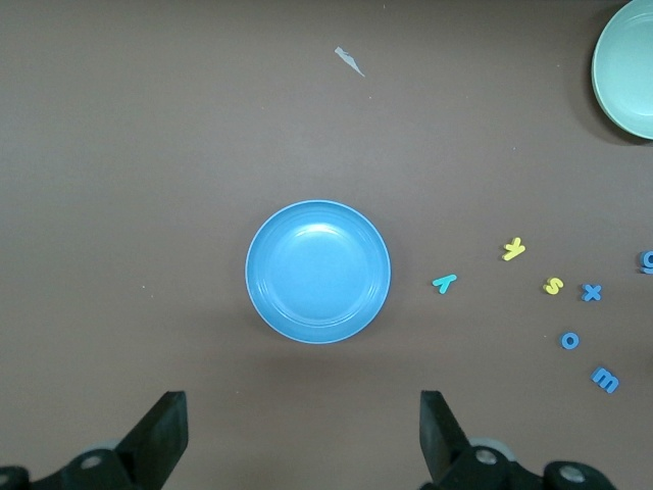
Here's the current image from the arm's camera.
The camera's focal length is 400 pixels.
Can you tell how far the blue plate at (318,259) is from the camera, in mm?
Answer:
557 millimeters
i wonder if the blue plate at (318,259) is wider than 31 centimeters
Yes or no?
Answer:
no
